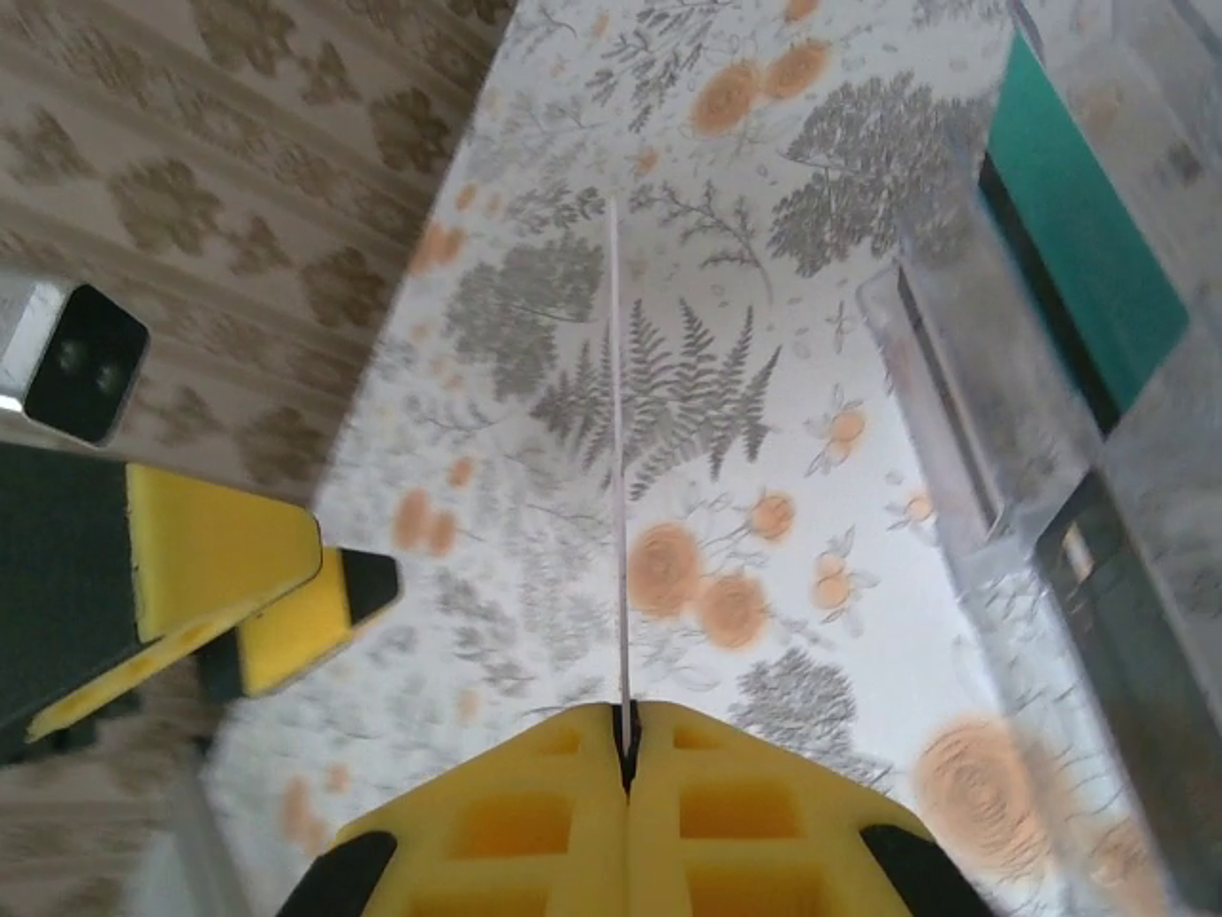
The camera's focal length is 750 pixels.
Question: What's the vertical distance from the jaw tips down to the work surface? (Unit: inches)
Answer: 6.7

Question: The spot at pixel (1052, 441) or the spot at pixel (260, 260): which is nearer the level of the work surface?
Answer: spot at pixel (1052, 441)

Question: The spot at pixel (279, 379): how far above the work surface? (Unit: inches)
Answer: 1.5

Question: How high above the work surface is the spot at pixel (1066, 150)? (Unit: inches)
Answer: 3.5

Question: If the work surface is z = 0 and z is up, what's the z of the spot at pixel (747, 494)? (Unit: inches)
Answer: 0.0

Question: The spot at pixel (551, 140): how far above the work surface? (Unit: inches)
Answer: 0.0

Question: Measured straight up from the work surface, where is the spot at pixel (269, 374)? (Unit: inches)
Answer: 1.8

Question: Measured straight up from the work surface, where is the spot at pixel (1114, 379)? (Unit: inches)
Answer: 2.6

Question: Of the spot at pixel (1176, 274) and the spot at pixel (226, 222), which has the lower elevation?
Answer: spot at pixel (1176, 274)

